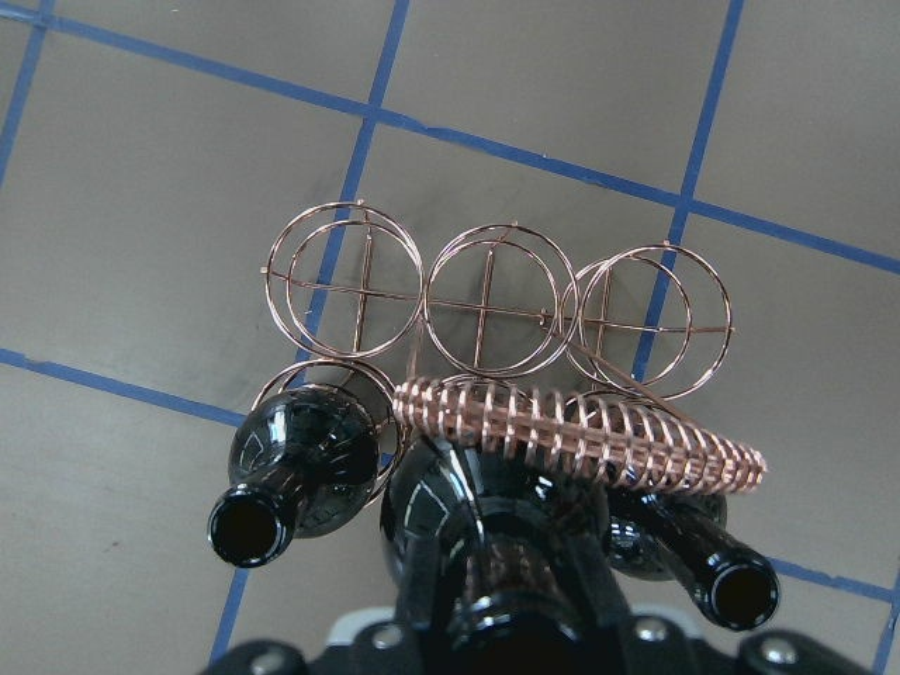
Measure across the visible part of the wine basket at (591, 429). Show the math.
Real span ≈ 31.5 cm
Opposite edges: (300, 351), (729, 344)
Span in the image = √((729 − 300)² + (351 − 344)²) = 429 px
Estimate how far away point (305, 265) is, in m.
0.47
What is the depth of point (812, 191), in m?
0.48
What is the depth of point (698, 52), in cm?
47.7
